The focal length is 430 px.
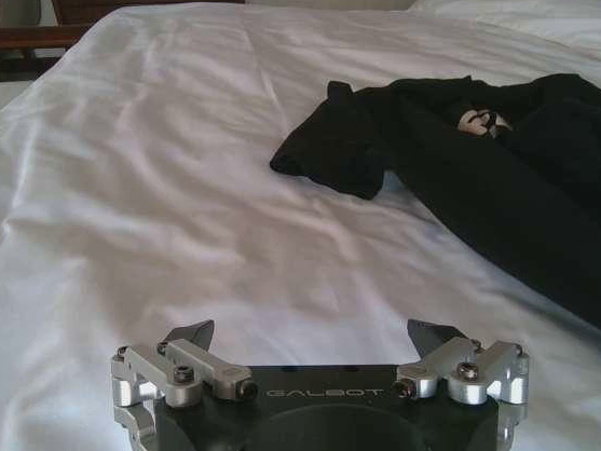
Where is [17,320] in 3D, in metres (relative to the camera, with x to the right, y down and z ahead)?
(-0.178, 0.060, 0.260)

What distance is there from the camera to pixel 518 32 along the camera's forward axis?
106.7 cm

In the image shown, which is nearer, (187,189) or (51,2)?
(187,189)

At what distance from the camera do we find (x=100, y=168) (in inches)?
16.74

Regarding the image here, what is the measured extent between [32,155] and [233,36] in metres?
0.62

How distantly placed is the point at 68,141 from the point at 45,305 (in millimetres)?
269

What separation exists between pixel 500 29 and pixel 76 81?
101.4cm

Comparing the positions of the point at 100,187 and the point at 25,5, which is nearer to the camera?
the point at 100,187

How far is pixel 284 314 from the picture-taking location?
26.5 centimetres

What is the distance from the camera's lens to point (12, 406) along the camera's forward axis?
213 mm

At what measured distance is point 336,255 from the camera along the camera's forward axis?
32.0cm

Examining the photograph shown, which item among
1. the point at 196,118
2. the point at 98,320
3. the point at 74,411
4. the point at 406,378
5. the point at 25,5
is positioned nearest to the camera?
the point at 406,378

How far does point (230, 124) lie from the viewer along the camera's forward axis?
0.53 metres

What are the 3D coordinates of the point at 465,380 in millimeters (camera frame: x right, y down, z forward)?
(50, 47, 129)

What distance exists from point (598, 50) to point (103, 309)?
1.06 meters

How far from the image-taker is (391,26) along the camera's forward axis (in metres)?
1.11

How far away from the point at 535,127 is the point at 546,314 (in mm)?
245

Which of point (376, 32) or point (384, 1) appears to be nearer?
point (376, 32)

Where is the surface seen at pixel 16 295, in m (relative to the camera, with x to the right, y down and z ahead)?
(-0.191, 0.047, 0.278)

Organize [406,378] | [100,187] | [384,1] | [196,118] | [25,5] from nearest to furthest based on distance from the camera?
[406,378] → [100,187] → [196,118] → [25,5] → [384,1]

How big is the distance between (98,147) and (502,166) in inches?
16.50

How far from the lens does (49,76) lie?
2.543 ft

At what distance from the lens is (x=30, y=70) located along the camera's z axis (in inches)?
111.66
